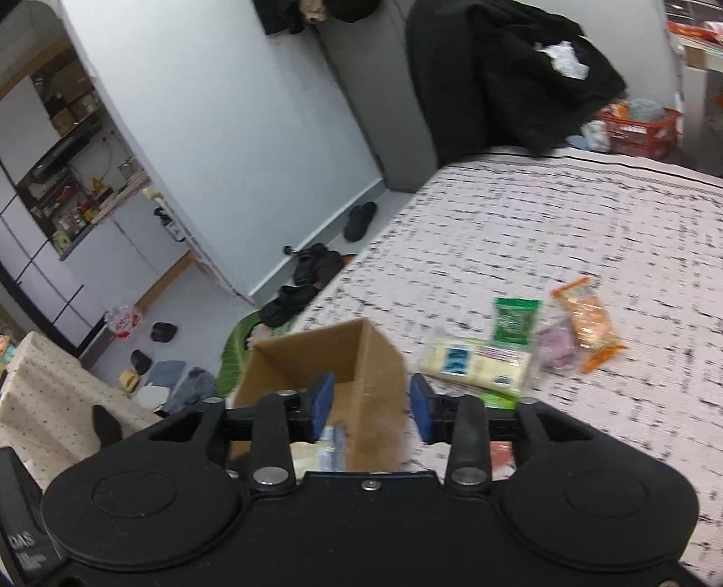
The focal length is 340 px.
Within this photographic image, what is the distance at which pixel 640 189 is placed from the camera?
1.227 ft

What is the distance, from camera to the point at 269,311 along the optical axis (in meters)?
1.26

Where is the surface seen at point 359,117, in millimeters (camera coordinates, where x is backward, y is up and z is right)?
(-1482, 885, -55)

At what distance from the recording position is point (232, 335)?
1.37m

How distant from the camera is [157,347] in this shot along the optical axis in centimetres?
161.7

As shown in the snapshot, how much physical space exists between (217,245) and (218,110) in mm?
558

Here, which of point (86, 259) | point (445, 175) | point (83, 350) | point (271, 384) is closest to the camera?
point (271, 384)

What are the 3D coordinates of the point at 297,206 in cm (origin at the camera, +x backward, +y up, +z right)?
(-145.2, 41.5, -33.2)

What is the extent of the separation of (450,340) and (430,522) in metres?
0.30

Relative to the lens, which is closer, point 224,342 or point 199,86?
point 199,86

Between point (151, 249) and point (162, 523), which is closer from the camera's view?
point (162, 523)

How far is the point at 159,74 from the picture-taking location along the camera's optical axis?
33.81 inches

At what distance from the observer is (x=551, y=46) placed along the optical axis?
495mm

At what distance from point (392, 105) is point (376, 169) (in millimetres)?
424

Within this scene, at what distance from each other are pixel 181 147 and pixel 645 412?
143.1 centimetres

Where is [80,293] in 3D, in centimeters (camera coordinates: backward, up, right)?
(-204.1, 4.4, -243.2)

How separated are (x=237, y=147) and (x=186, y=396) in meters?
1.03

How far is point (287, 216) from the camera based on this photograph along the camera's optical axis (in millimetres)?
1438

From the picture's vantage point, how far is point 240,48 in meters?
1.02

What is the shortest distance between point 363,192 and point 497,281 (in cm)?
138.0

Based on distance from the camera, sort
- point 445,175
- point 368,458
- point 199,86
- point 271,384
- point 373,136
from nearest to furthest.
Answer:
point 368,458, point 271,384, point 445,175, point 199,86, point 373,136

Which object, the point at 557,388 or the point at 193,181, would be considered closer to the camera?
the point at 557,388

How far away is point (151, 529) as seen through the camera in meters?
0.04
